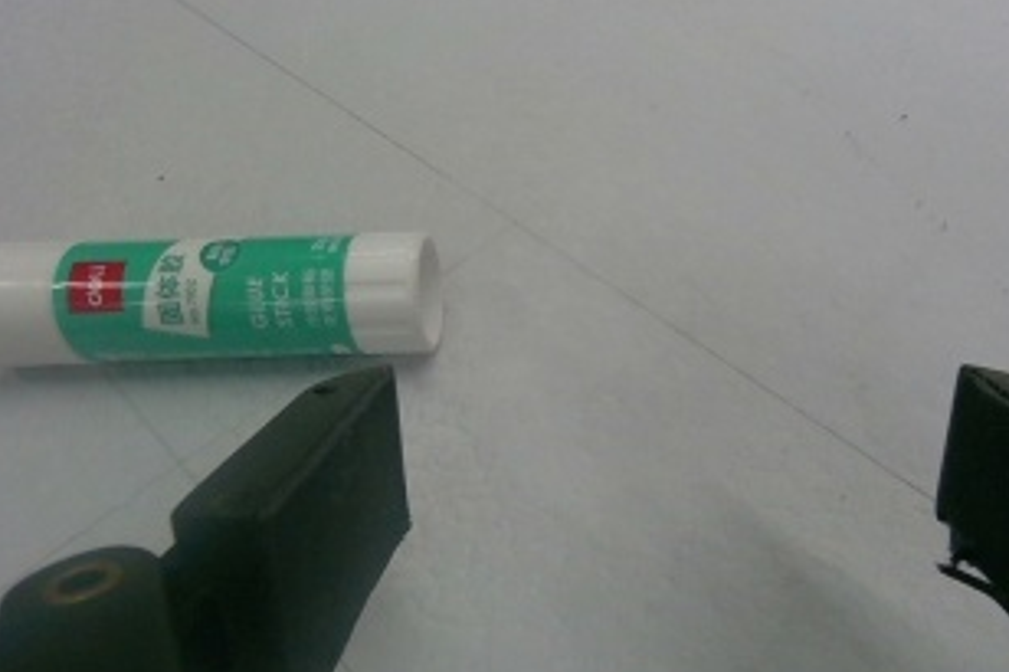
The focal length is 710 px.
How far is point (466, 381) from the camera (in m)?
0.15
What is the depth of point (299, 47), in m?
0.23
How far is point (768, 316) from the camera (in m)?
0.16
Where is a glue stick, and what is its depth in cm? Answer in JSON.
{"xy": [27, 303], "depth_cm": 13.5}
